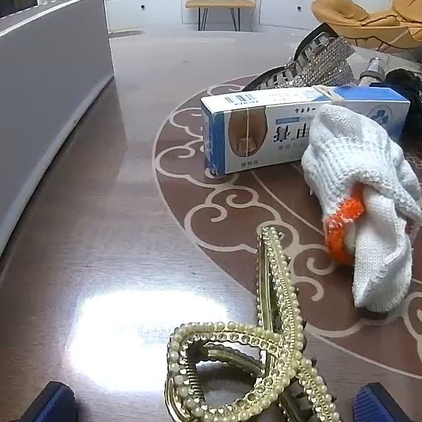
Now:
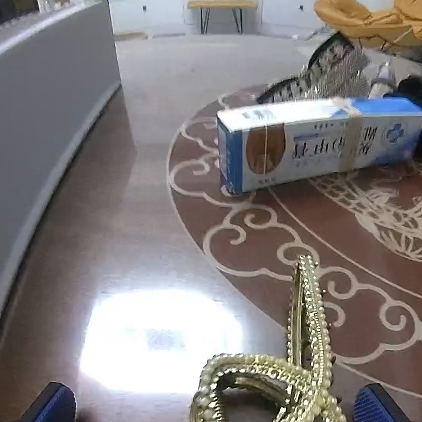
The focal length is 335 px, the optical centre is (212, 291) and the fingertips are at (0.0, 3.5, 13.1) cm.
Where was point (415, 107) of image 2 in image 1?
[400, 96]
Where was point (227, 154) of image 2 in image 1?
[209, 136]
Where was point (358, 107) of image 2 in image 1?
[340, 94]
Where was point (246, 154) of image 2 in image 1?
[228, 136]
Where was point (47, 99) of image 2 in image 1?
[40, 85]
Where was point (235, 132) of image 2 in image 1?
[217, 114]
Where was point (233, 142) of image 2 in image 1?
[215, 124]
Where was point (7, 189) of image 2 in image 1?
out of view
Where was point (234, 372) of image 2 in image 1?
[205, 341]
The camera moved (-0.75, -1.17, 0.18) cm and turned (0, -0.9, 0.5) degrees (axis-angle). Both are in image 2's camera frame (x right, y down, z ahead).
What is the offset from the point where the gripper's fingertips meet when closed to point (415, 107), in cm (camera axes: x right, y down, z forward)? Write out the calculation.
Match in image 1: (400, 96)
Lens distortion: too large to triangulate
Estimated depth ≈ 17.9 cm
Right of the camera ≈ 14.4 cm
Down from the camera ≈ -13.1 cm
Offset = (right, down, depth) − fingertips = (14.4, -13.1, 17.9) − (0.0, 3.5, 13.1) = (14.4, -16.6, 4.8) cm
Between the fingers? no
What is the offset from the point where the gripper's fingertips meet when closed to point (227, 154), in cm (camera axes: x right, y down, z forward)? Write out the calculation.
Match in image 1: (209, 136)
Lens distortion: too large to triangulate
Estimated depth ≈ 17.3 cm
Right of the camera ≈ 0.8 cm
Down from the camera ≈ -7.6 cm
Offset = (right, down, depth) − fingertips = (0.8, -7.6, 17.3) − (0.0, 3.5, 13.1) = (0.8, -11.1, 4.2) cm
Between the fingers? no
